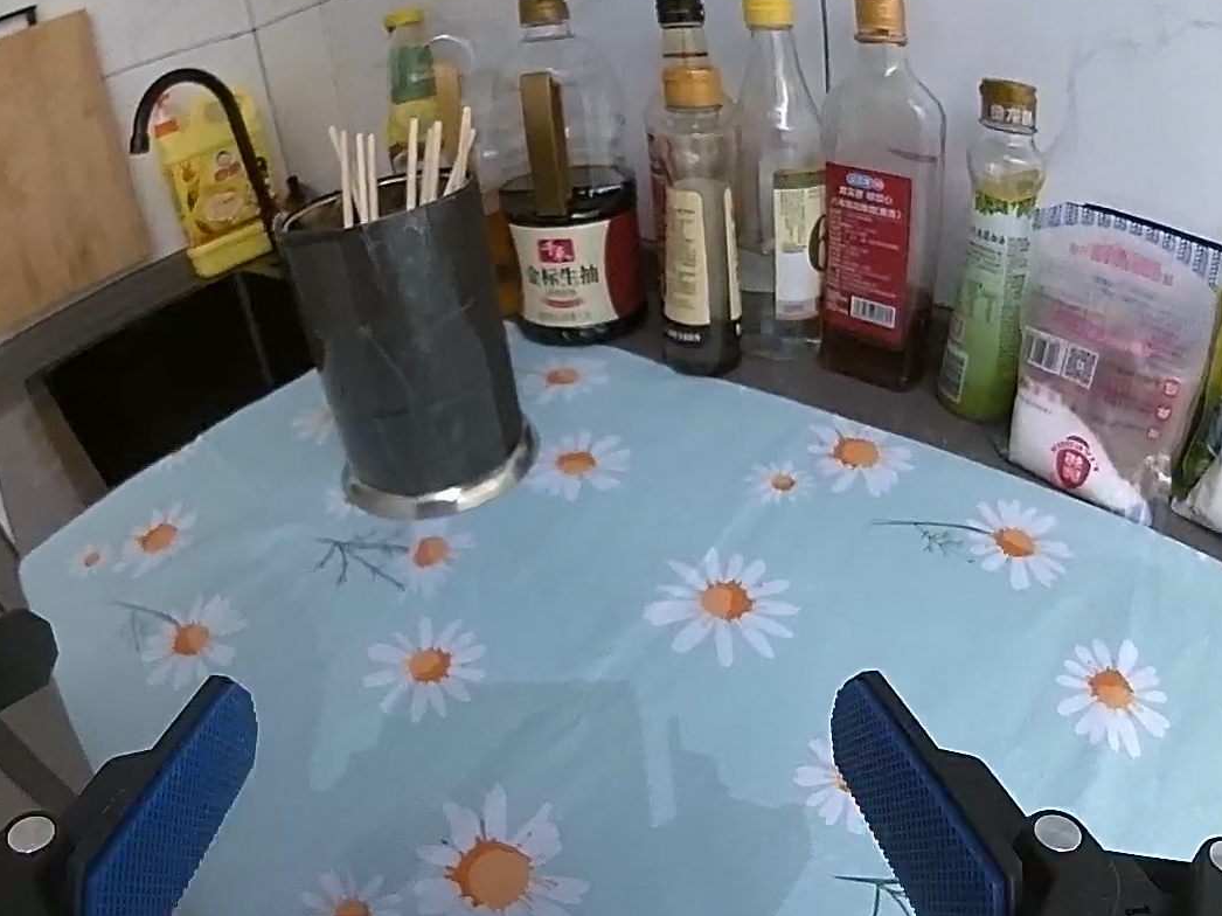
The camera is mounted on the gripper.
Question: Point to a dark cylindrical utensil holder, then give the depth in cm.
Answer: <416, 353>, 34.3 cm

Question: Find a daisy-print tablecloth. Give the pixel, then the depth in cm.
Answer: <713, 698>, 27.3 cm

